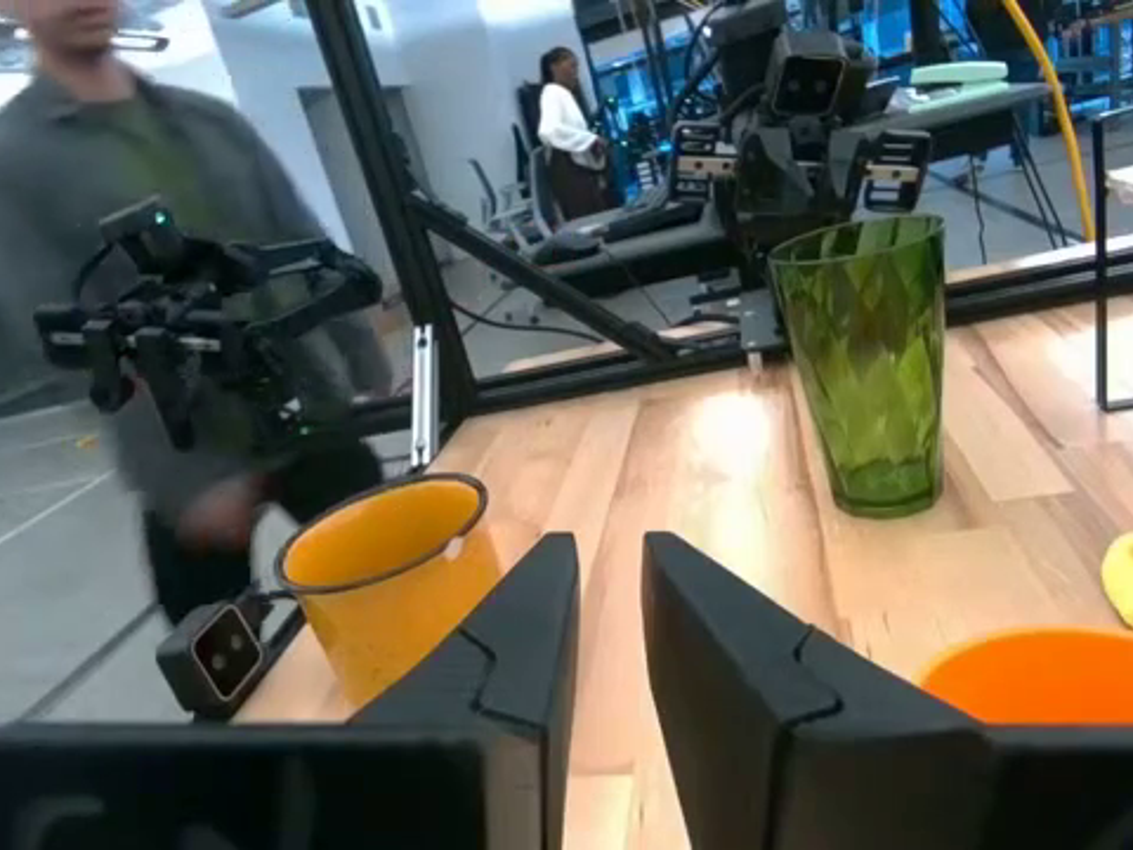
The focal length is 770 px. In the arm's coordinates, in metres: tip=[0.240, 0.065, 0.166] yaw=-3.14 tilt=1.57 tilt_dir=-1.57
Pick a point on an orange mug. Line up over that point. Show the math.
Orange mug: pixel (1096, 674)
Spot straight below the gripper: below the image
Gap right in the image ≈ 0.112 m
Gap up in the image ≈ 0.070 m
Image right, in the arm's axes = (cos(yaw), sin(yaw)) = (cos(-3.14), sin(-3.14)) = (-1.000, -0.002)
Image up, in the arm's axes = (-sin(yaw), cos(yaw)) = (0.002, -1.000)
Move = gap right · image right + gap up · image up = 0.112 · (-1.000, -0.002) + 0.070 · (0.002, -1.000) = (-0.112, -0.070) m
Target = tip + move = (0.240, 0.065) + (-0.112, -0.070) = (0.128, -0.005) m
Length of the move = √((-0.112)² + (-0.070)²) = 0.132 m
Lined up to begin with (within 0.02 m)? 0.132 ≥ 0.02, so no
